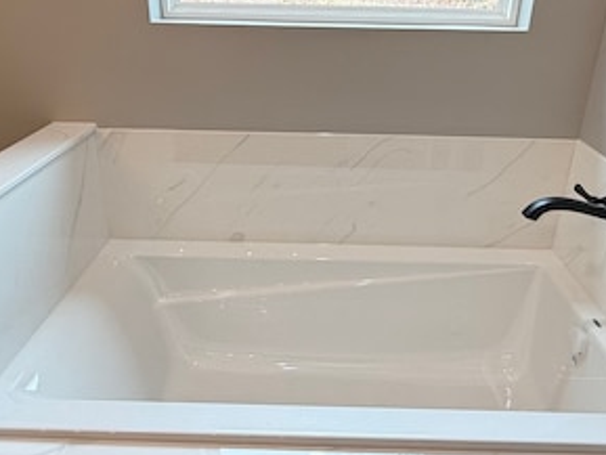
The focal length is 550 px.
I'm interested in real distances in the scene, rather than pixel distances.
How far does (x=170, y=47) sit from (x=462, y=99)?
0.89m

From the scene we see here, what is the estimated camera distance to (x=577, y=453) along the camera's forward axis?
108 cm

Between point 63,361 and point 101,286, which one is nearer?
point 63,361

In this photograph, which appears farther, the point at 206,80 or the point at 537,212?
the point at 206,80

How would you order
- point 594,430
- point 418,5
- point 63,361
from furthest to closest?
1. point 418,5
2. point 63,361
3. point 594,430

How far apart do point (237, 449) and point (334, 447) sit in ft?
0.63

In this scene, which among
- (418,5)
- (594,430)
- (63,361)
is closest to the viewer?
(594,430)

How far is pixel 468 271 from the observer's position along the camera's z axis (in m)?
1.74

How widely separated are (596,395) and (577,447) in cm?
33

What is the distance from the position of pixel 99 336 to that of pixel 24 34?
35.6 inches

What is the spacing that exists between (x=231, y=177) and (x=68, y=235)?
20.3 inches

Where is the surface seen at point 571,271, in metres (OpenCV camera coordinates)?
(0.83, 0.13, 1.68)

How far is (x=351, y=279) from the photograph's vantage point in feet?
5.79

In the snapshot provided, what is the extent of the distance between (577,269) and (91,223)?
4.94 ft

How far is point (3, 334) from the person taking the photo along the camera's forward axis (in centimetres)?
128

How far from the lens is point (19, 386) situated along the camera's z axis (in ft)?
4.06

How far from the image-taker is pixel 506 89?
64.9 inches

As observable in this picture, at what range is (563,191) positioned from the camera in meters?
1.75

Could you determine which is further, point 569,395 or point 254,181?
point 254,181

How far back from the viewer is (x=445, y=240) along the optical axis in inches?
72.0

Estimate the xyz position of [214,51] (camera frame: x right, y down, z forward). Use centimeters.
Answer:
(-26, -53, 163)

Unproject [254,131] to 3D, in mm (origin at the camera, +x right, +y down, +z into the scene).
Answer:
(-148, -306, 1725)

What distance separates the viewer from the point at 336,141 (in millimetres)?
1725
